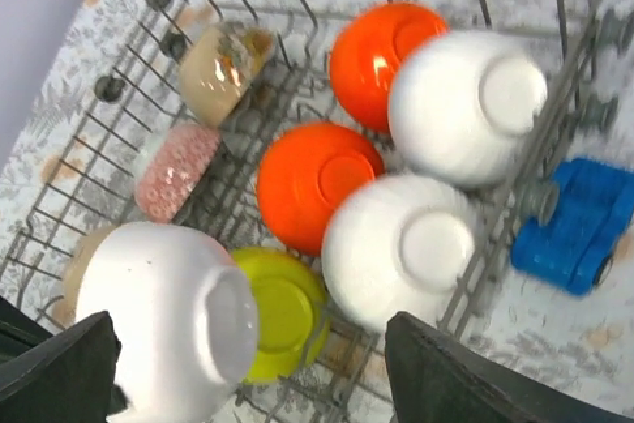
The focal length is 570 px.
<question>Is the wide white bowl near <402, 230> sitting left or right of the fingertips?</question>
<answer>right</answer>
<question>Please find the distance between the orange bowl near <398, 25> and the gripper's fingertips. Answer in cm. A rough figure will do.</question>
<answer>36</answer>
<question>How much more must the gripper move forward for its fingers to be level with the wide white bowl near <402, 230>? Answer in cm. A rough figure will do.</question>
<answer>16</answer>
